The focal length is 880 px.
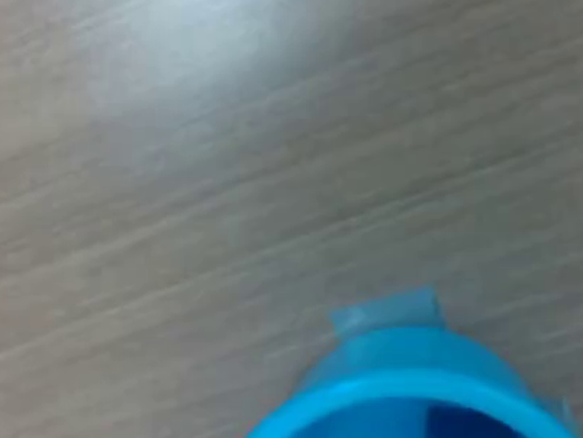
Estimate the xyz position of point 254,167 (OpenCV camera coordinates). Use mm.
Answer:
(-11, -16, 274)

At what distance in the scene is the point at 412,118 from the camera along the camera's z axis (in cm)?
26.5

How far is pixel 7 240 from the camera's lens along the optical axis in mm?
288

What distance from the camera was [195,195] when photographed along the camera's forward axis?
0.28 m

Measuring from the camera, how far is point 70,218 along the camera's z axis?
28.4cm

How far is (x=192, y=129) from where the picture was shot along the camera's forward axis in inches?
10.82

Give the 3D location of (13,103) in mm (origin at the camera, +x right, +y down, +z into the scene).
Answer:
(-85, -36, 281)

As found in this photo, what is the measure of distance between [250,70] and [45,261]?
3.50 inches

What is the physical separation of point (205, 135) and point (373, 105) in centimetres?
5.3

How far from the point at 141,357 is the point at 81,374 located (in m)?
0.02

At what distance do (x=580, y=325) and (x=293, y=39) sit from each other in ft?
0.40

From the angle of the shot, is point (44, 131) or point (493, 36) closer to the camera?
point (493, 36)

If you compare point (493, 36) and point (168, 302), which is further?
point (168, 302)

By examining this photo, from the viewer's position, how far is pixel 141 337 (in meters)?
0.29

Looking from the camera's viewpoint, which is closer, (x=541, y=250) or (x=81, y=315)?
(x=541, y=250)

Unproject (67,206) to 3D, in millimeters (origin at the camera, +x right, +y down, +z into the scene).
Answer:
(-70, -4, 284)

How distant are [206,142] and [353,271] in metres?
0.06

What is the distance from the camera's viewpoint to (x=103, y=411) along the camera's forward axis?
0.956ft

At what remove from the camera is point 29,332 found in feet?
0.95

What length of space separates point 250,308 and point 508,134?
96 millimetres

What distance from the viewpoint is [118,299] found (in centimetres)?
28.5
